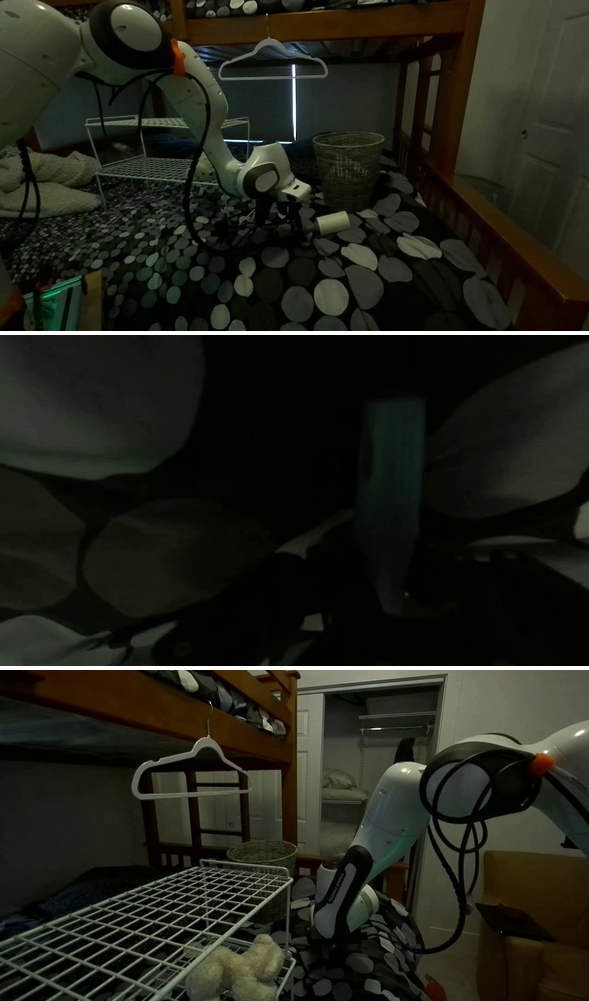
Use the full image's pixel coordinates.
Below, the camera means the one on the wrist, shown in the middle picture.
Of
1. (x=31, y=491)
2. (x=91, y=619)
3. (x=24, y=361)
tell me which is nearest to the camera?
(x=24, y=361)

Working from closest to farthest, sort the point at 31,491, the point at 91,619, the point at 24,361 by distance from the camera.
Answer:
1. the point at 24,361
2. the point at 31,491
3. the point at 91,619

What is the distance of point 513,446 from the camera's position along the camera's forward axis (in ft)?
0.446

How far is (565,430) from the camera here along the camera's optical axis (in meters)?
0.135

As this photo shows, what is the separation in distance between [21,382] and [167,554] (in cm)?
8.1

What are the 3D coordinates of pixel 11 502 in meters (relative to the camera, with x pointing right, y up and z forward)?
(-0.114, 0.000, 0.135)

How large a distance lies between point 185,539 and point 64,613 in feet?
0.253

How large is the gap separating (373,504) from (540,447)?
7.7cm

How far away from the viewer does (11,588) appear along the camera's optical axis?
0.515 ft

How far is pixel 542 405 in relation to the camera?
12.8 centimetres

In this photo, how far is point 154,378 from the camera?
0.360 ft

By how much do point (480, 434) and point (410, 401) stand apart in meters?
0.041

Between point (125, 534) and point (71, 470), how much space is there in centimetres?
3.3

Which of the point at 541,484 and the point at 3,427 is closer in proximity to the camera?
the point at 3,427

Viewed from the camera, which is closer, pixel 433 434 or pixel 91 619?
pixel 433 434

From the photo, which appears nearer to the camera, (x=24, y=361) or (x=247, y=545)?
(x=24, y=361)

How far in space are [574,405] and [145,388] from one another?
15.3cm

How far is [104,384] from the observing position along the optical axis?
0.363 feet

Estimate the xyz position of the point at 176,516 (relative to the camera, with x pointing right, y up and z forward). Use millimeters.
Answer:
(-50, -6, 139)

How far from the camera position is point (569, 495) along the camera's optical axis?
5.81 inches

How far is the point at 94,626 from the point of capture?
16.9 cm

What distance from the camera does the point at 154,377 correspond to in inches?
4.32

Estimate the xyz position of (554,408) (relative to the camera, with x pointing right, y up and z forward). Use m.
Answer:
(0.098, 0.036, 0.129)
